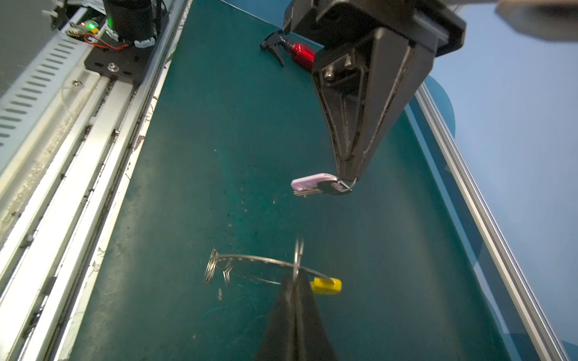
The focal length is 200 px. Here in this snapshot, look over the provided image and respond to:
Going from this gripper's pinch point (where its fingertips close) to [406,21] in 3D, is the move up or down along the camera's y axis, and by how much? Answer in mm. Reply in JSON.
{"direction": "up", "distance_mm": 118}

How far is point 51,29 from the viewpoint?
0.965ft

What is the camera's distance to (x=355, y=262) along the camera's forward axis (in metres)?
0.345

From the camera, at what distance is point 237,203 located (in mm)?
304

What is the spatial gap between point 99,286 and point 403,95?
12.33 inches

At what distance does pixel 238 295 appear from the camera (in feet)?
0.828

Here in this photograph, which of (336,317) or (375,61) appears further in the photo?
(336,317)

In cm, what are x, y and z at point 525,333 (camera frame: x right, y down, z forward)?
(46.9, 31.9, 40.6)

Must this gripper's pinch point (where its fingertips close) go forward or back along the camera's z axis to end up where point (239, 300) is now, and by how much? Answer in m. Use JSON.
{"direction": "forward", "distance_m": 0.156}

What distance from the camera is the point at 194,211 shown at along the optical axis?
274 mm

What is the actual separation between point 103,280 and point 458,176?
2.224 feet

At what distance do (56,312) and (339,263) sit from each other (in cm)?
32.9

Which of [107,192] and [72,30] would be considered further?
[72,30]

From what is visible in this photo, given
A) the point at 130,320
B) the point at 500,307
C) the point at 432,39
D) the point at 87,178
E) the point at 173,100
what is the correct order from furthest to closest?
the point at 500,307
the point at 173,100
the point at 87,178
the point at 130,320
the point at 432,39

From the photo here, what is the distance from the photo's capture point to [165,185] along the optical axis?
0.896 feet

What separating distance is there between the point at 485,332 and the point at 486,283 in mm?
106

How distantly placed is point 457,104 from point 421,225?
1.187 feet

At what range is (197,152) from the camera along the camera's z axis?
31.3cm

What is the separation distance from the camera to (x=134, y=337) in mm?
200

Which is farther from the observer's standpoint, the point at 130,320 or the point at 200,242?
the point at 200,242

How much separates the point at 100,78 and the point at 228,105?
0.608 ft

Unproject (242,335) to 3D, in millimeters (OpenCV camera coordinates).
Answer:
(-56, 187, 236)

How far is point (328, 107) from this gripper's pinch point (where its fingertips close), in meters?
0.107

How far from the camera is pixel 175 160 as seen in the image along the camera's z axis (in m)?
0.293

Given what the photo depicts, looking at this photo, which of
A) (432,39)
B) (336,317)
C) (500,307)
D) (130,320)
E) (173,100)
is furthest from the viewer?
(500,307)

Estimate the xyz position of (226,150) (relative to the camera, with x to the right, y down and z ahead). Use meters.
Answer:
(-0.106, -0.022, 0.336)

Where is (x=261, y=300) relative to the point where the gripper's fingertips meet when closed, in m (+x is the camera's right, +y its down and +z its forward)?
(-0.036, 0.113, 0.166)
